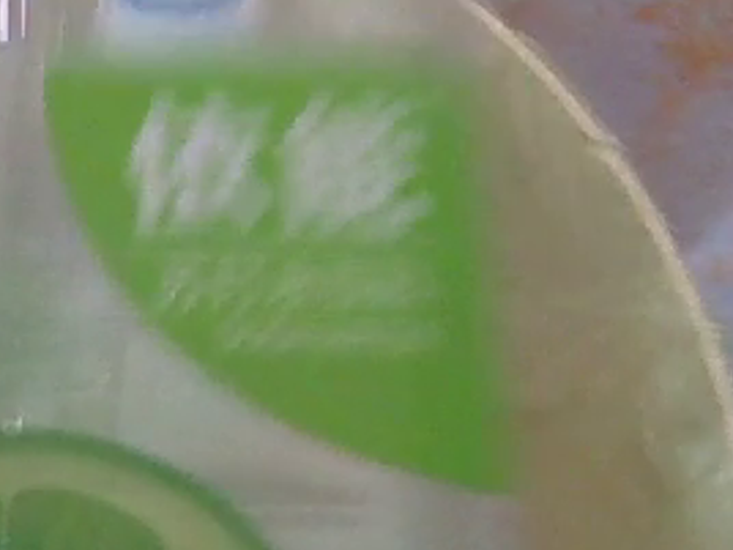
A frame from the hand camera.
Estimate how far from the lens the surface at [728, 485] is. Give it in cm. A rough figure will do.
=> 16cm
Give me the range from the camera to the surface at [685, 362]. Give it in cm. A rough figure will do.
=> 17cm
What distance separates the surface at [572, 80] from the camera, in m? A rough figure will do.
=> 0.36m
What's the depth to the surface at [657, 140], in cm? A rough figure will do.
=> 39cm
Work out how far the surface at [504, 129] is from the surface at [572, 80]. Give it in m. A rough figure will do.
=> 0.17m
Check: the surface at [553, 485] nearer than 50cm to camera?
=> Yes
